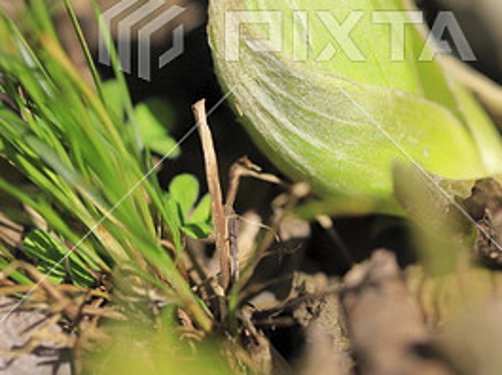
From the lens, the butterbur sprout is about 0.185 meters away.
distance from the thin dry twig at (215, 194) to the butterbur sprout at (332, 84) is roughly 0.022 meters
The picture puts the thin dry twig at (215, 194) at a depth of 0.178 meters.
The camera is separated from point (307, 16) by 0.191 meters.
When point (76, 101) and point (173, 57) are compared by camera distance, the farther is point (173, 57).
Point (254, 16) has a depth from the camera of 0.187 meters.
